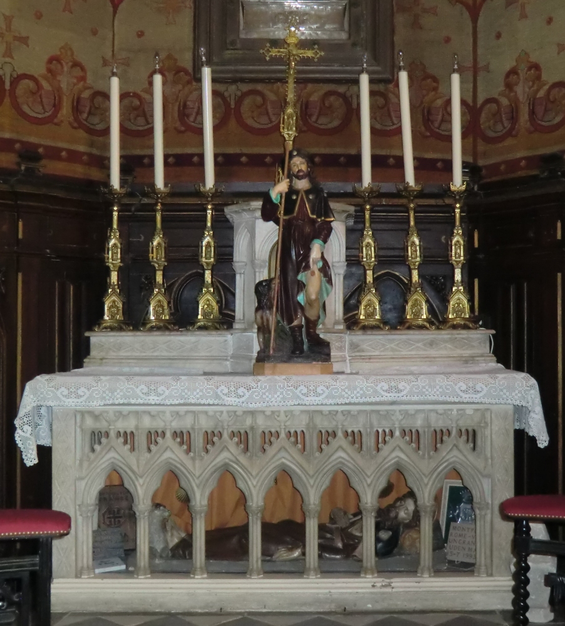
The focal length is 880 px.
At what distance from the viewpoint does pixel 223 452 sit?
434cm

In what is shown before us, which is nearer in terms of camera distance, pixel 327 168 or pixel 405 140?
pixel 405 140

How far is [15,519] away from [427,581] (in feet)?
6.57

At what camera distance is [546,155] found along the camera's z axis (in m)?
5.30

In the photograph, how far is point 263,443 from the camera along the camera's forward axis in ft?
15.9

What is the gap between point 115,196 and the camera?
485 centimetres

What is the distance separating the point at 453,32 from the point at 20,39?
2862mm

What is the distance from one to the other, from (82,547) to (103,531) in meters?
0.35

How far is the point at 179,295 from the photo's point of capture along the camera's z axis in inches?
227

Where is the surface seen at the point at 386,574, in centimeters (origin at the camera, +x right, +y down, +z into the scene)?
(52, 132, 440)

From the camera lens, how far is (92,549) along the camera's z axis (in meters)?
4.43

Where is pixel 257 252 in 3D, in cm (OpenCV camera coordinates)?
(-14, -34, 490)

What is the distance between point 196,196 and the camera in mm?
5688

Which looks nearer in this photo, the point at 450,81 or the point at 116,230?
the point at 116,230

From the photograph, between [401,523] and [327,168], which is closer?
[401,523]

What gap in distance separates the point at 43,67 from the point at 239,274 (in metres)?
1.94

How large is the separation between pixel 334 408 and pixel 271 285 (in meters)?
0.70

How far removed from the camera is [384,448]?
4.37 m

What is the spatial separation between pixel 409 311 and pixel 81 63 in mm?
2732

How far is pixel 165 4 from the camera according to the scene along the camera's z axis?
233 inches

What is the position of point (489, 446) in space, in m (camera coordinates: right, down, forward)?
(1.03, 0.67, 4.36)
